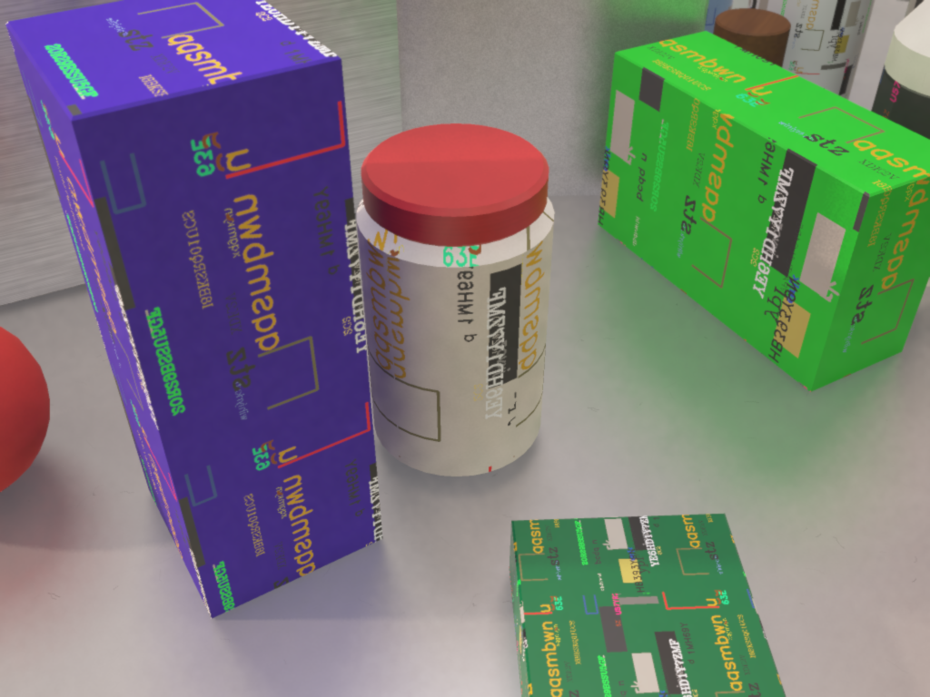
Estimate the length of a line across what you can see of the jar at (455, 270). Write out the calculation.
Actual size ≈ 13.8 cm
Edge pixels: (455, 123), (455, 476)
Size in the image = 476 - 123 = 353 px
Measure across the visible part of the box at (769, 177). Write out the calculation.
Actual size ≈ 11.6 cm
Edge pixels: (706, 308), (815, 85)
Size in the image = √((815 - 706)² + (308 - 85)²) = 248 px
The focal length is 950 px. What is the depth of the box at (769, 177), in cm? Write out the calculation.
Distance = focal length × actual size / size in the image = 950 × 11.6 / 248 = 44.4 cm
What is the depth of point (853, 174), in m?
0.381
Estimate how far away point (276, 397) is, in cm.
29.8
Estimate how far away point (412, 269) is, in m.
0.325
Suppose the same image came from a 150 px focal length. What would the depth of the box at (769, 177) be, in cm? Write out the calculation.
Distance = focal length × actual size / size in the image = 150 × 11.6 / 248 = 7.0 cm
